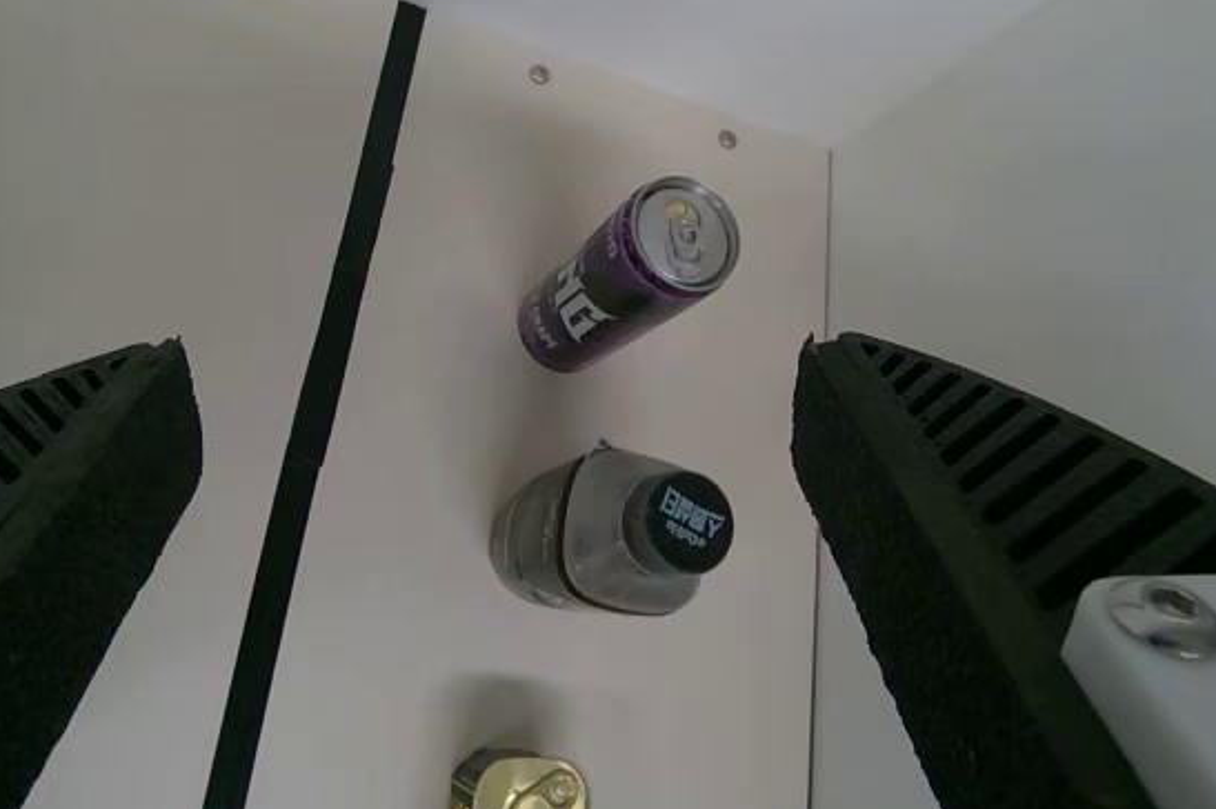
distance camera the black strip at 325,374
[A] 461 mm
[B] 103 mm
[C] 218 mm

A

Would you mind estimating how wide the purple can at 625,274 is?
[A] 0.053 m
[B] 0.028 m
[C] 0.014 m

A

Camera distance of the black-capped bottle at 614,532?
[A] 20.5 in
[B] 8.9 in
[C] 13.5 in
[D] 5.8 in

C

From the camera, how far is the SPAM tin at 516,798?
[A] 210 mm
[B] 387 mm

B

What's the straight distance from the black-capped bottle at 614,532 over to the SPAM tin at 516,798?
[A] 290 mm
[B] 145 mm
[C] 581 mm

B

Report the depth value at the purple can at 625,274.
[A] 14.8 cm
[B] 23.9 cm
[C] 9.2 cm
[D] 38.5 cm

D

